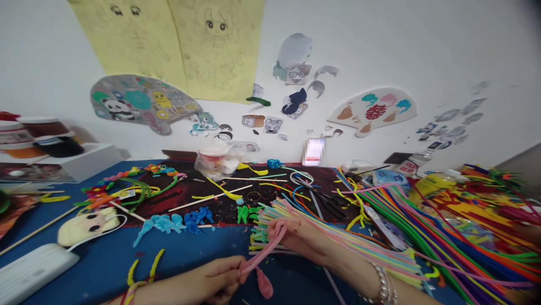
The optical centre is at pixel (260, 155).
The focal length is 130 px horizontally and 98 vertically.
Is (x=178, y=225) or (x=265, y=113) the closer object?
(x=178, y=225)

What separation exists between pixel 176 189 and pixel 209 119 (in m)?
0.316

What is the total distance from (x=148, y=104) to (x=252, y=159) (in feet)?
1.424

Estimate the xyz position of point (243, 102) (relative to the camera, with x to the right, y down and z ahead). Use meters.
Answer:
(-0.056, -0.231, 0.435)

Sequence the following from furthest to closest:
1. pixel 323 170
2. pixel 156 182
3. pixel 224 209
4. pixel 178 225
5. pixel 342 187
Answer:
pixel 323 170
pixel 342 187
pixel 156 182
pixel 224 209
pixel 178 225

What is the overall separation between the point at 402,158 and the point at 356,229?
1.960ft

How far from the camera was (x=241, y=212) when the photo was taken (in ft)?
1.093

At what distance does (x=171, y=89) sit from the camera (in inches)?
15.27

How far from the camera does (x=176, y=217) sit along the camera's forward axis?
0.307m

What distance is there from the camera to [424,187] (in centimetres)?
48.0

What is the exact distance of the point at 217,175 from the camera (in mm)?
444

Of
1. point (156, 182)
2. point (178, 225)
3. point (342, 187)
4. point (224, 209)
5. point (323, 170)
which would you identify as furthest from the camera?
point (323, 170)

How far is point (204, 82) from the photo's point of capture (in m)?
0.387

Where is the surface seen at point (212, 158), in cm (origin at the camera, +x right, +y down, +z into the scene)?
(-14.3, 1.0, 39.9)

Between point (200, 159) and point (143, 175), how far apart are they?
202 millimetres

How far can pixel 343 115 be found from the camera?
0.487 meters

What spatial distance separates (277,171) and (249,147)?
176mm

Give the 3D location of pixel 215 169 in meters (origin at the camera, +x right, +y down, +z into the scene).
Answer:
(-0.145, 0.057, 0.426)

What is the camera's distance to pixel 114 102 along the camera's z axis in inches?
16.00

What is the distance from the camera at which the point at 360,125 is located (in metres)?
0.520

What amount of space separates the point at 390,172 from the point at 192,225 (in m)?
0.779

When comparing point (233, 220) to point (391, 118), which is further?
point (391, 118)

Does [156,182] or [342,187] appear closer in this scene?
[156,182]
